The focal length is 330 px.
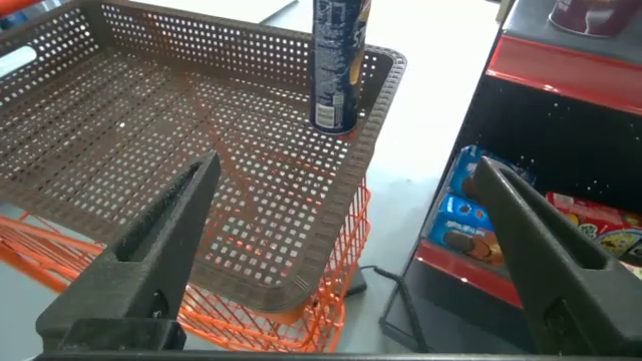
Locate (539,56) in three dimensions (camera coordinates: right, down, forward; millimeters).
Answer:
(219, -129, 325)

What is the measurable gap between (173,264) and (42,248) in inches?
16.68

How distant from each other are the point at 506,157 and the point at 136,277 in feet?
2.51

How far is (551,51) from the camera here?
321mm

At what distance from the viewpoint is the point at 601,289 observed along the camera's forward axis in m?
0.07

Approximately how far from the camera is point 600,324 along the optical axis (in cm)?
6.9

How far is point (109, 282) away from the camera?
0.237 feet

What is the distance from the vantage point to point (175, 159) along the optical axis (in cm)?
40.8

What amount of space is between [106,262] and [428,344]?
989mm

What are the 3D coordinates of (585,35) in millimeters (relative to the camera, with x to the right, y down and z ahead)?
(266, -150, 325)

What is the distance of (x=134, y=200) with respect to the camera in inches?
14.57

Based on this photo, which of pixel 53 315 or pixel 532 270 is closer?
pixel 53 315

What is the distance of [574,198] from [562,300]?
26.45 inches

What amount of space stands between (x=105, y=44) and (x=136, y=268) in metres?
0.64

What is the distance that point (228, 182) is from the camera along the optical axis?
0.39 metres

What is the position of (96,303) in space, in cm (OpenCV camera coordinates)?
(-4.7, 2.5, 6.8)

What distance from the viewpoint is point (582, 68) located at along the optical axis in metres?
0.31

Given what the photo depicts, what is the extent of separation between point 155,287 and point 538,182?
29.79 inches

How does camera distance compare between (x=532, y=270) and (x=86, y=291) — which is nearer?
(x=86, y=291)

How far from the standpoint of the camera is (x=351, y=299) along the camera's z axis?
1.11 meters
